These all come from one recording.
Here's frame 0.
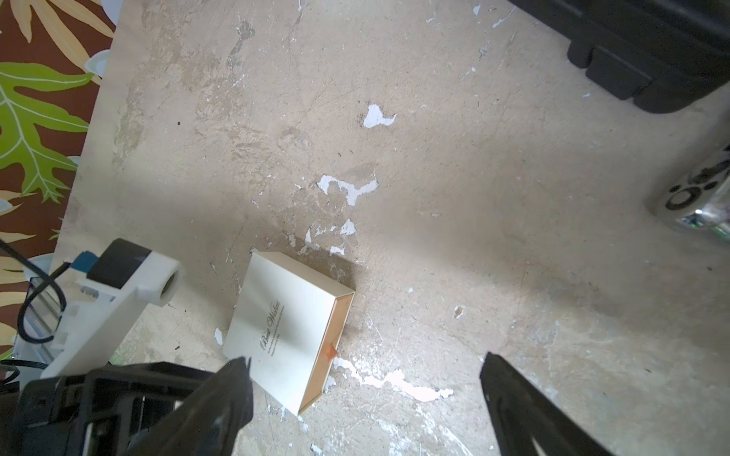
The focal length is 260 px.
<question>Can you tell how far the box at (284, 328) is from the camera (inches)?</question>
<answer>About 8.2 inches.</answer>
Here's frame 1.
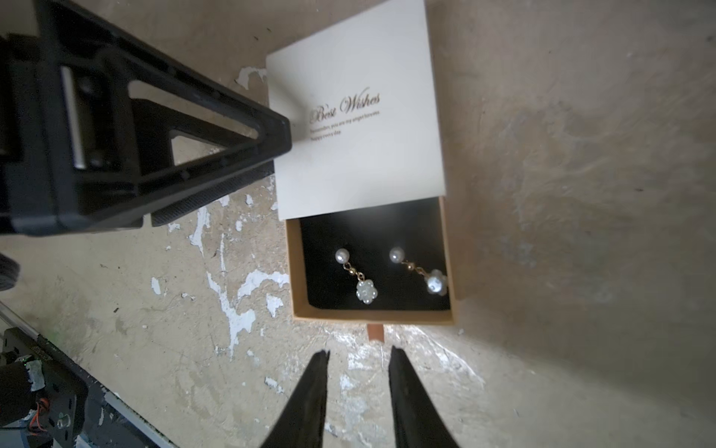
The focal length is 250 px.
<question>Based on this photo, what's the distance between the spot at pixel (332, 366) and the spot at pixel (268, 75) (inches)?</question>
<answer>approx 7.0 inches</answer>
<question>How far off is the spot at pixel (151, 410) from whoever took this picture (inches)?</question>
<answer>Looks like 9.7 inches.</answer>
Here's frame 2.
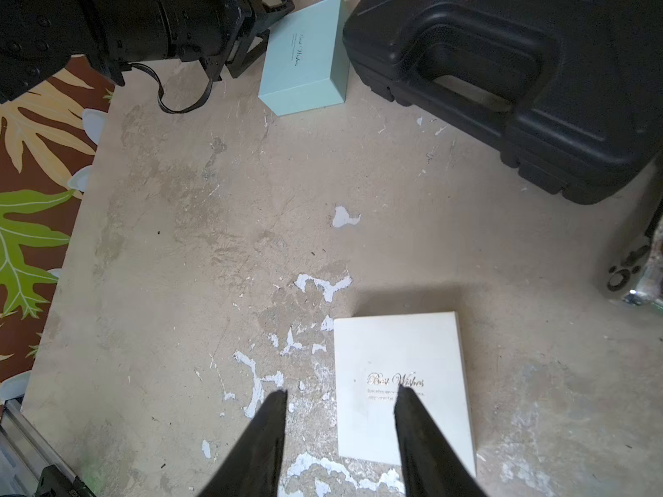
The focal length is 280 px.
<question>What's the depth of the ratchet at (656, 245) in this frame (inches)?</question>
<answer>Around 6.1 inches.</answer>
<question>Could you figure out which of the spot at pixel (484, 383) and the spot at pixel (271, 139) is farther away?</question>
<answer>That would be the spot at pixel (271, 139).</answer>
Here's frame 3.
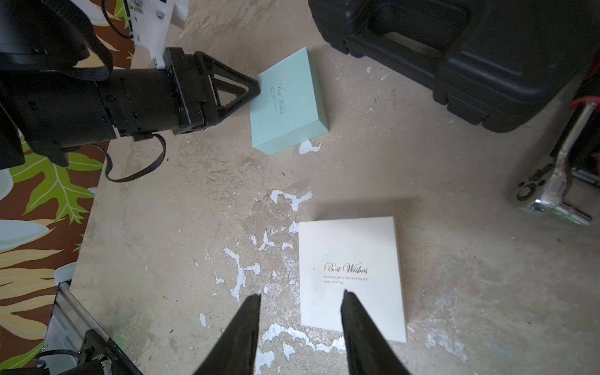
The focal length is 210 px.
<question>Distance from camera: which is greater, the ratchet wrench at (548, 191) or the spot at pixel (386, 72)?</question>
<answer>The spot at pixel (386, 72) lies farther out.</answer>
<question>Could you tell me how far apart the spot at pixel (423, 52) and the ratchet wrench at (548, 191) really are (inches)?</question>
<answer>Approximately 6.3 inches.</answer>
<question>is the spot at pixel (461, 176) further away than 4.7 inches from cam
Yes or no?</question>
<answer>yes</answer>
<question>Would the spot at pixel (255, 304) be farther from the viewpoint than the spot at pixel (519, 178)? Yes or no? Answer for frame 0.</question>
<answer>yes</answer>
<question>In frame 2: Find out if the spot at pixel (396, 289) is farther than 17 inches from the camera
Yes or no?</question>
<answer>no</answer>
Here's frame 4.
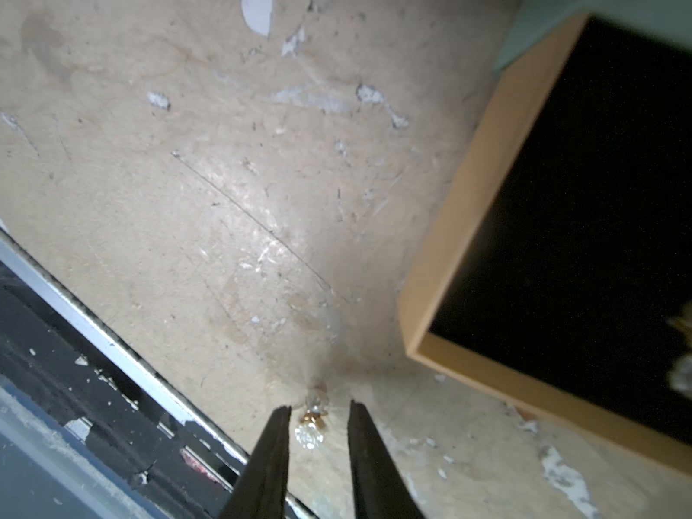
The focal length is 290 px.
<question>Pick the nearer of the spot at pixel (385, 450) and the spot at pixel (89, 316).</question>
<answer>Should be the spot at pixel (385, 450).</answer>
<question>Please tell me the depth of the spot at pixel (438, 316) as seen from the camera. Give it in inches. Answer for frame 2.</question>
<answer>Roughly 7.5 inches.</answer>
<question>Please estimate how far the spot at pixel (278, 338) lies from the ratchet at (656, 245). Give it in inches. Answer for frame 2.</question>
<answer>I'd say 11.4 inches.</answer>
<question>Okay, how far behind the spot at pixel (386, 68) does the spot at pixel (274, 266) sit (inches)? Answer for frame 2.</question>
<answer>About 3.3 inches further away.</answer>
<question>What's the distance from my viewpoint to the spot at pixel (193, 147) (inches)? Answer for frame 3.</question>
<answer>About 14.8 inches.</answer>
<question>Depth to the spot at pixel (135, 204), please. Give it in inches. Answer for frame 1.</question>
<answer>The camera is 3.4 inches from the spot at pixel (135, 204).</answer>
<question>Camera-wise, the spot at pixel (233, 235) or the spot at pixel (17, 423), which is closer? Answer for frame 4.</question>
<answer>The spot at pixel (233, 235) is nearer.</answer>
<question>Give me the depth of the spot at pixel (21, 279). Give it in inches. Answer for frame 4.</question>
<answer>About 4.3 inches from the camera.</answer>
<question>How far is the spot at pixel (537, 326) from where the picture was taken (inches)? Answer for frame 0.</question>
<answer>6.7 inches.</answer>
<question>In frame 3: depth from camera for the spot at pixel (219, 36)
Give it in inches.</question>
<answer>15.5 inches, roughly.</answer>
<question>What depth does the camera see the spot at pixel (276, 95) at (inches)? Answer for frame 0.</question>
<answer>Around 11.3 inches.</answer>
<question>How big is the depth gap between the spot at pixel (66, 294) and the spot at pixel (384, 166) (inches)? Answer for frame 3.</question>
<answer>Approximately 11.2 inches.</answer>
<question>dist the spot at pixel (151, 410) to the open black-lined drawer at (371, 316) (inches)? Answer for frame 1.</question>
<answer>My estimate is 10.6 inches.</answer>
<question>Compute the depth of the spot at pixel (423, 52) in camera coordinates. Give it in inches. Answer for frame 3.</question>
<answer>That's 8.7 inches.</answer>
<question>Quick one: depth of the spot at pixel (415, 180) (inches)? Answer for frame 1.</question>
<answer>Maybe 4.6 inches.</answer>
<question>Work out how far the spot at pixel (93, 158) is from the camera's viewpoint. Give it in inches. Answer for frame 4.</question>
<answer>Roughly 3.8 inches from the viewpoint.</answer>
